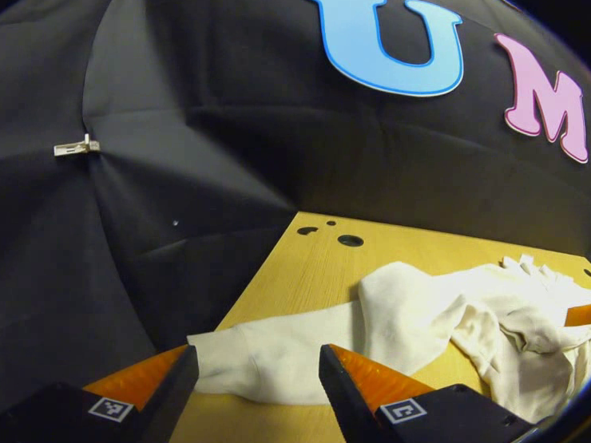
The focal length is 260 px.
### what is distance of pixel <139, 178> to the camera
approximately 0.430 m

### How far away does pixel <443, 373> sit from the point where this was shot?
approximately 0.201 m

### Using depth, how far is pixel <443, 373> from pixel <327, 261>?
approximately 0.288 m

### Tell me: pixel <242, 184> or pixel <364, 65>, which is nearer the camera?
pixel <364, 65>

